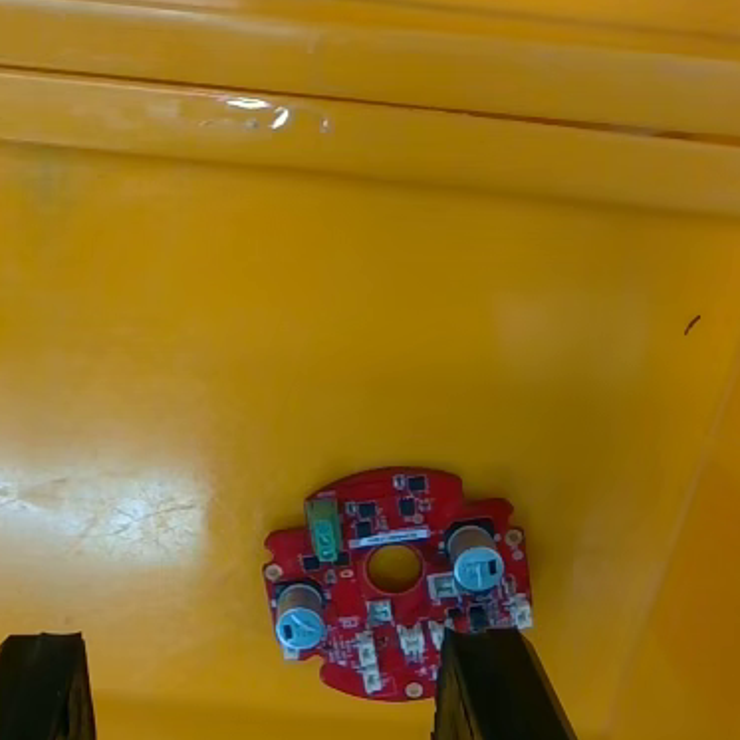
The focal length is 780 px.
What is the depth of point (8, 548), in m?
0.283
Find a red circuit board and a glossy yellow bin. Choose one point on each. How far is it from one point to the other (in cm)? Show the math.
Red circuit board: pixel (368, 639), depth ≈ 27.5 cm
Glossy yellow bin: pixel (157, 123), depth ≈ 16.3 cm
Difference across the image ≈ 16.9 cm
Depth difference = 27.5 - 16.3 = 11.2 cm
Straight-line distance = √(difference across the image² + depth difference²) = √(16.9² + 11.2²) = 20.3 cm
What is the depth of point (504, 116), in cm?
16.1
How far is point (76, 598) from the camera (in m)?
0.290
